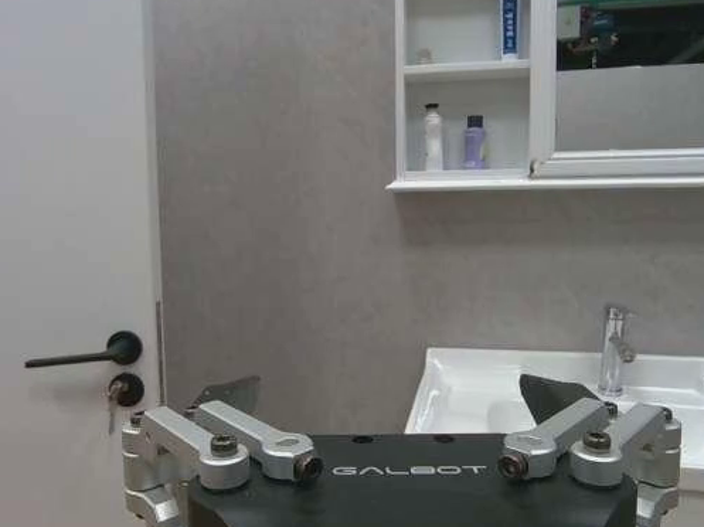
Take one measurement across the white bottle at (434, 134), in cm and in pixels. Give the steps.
Actual span ≈ 14.5 cm
Edge pixels: (434, 104), (434, 170)
Span in the image = 170 - 104 = 66 px
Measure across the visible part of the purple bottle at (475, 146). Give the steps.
Actual span ≈ 11.8 cm
Edge pixels: (475, 115), (475, 169)
Span in the image = 169 - 115 = 54 px
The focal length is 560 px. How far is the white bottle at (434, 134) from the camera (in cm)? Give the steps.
Distance = focal length · actual span / span in the image = 560 · 14.5 / 66 = 123.0 cm
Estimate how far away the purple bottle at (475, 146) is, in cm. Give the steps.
Distance = focal length · actual span / span in the image = 560 · 11.8 / 54 = 122.4 cm
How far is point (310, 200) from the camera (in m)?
1.36
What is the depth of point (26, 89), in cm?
79.8
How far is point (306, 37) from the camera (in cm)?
132.3
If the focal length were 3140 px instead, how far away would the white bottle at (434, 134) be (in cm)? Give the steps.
Distance = focal length · actual span / span in the image = 3140 · 14.5 / 66 = 689.8 cm
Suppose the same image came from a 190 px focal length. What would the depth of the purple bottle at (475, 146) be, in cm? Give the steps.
Distance = focal length · actual span / span in the image = 190 · 11.8 / 54 = 41.5 cm
